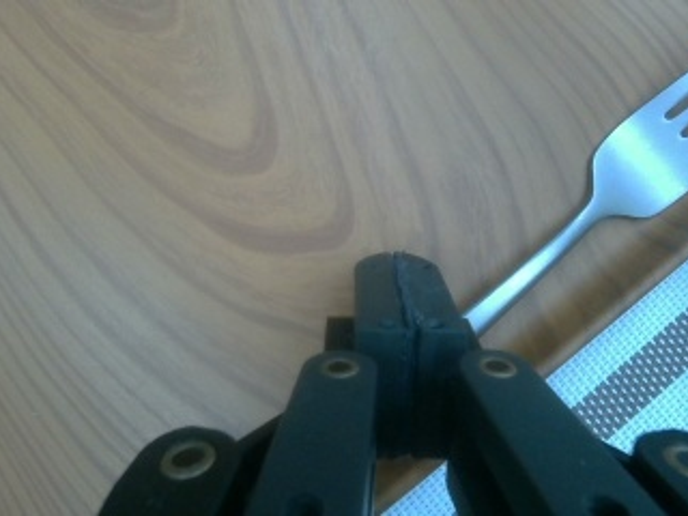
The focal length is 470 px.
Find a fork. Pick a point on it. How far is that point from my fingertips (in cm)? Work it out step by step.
Where the fingertips would meet: pixel (386, 285), depth: about 11.2 cm
Fork: pixel (658, 155), depth: about 11.6 cm
Ahead = object depth - fingertip depth = 11.6 - 11.2 = 0.4 cm
Right of the fingertips: about 6.9 cm
Down from the fingertips: about -3.2 cm
Distance = sqrt(ahead^2 + right^2 + down^2) = sqrt(0.4^2 + 6.9^2 + (-3.2)^2) = 7.6 cm
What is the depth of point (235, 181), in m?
0.116
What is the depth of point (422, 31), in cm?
11.9
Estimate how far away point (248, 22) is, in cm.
11.9
